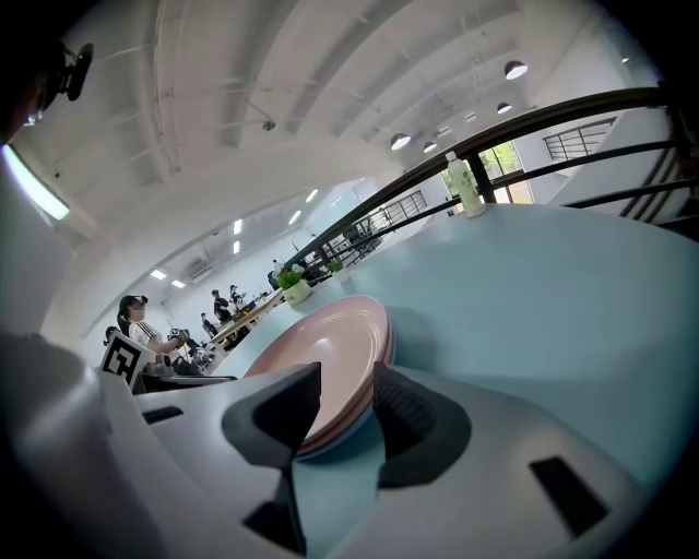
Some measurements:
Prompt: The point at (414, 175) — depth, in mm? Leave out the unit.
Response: 692

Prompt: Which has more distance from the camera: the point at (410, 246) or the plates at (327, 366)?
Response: point at (410, 246)

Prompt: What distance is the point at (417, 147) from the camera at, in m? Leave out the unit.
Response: 4.641

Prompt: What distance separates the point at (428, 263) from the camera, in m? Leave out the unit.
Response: 0.344

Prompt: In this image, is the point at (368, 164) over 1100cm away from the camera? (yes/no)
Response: No.

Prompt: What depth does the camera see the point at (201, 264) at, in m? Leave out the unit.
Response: 4.572

